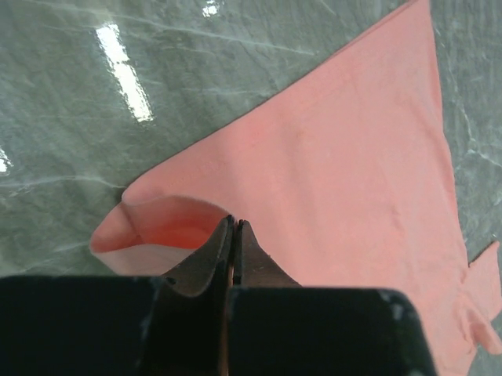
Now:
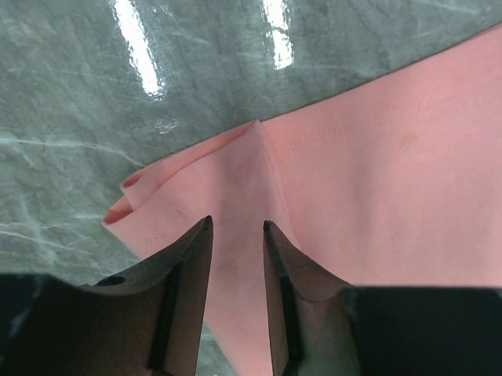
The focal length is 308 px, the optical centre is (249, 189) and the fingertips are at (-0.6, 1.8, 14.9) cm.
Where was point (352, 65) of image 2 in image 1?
[256, 89]
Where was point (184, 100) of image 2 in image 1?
[148, 127]
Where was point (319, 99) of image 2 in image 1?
[241, 114]
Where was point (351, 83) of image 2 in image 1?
[257, 101]
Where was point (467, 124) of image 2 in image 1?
[327, 119]
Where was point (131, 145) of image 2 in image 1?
[107, 171]
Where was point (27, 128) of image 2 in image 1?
[3, 172]
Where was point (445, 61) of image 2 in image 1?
[306, 82]
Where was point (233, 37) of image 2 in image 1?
[177, 78]
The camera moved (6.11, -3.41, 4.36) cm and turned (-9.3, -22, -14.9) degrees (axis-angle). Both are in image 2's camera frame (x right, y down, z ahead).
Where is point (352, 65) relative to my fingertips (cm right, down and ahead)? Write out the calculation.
Same point in image 1: (256, 89)
Lens distortion: small
Corrected for the turn = (256, 89) rotated by (9.3, 22, 14.9) degrees = (425, 39)
Shift in x = 425 − 352 = 73 px
Pixels from centre = 425 − 249 = 176 px
Depth = (focal length × move right − pixels from centre × move ahead) / shift = (308 × 6.11 − 176 × 4.36) / 73 = (1881.88 − 767.36) / 73 = 1114.52 / 73 = 15.3 cm
Right of the camera = (x − centre x) × depth / focal length = (352 − 249) × 15.3 / 308 = 5.1 cm
Down from the camera = (y − centre y) × depth / focal length = (65 − 189) × 15.3 / 308 = -6.2 cm
From the fingertips = (right, down, depth) − fingertips = (5.1, -6.2, 15.3) − (-0.6, 1.8, 14.9) = (5.7, -8.0, 0.4) cm
Between the fingers? no
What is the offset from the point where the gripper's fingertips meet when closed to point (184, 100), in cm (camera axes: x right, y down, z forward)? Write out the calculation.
Same point in image 1: (148, 127)
Lens distortion: small
Corrected for the turn = (148, 127) rotated by (9.3, 22, 14.9) degrees = (293, 67)
Shift in x = 293 − 184 = 109 px
Pixels from centre = 293 − 249 = 44 px
Depth = (focal length × move right − pixels from centre × move ahead) / shift = (308 × 6.11 − 44 × 4.36) / 109 = (1881.88 − 191.84) / 109 = 1690.04 / 109 = 15.5 cm
Right of the camera = (x − centre x) × depth / focal length = (184 − 249) × 15.5 / 308 = -3.3 cm
Down from the camera = (y − centre y) × depth / focal length = (100 − 189) × 15.5 / 308 = -4.5 cm
From the fingertips = (right, down, depth) − fingertips = (-3.3, -4.5, 15.5) − (-0.6, 1.8, 14.9) = (-2.7, -6.3, 0.6) cm
Between the fingers? no
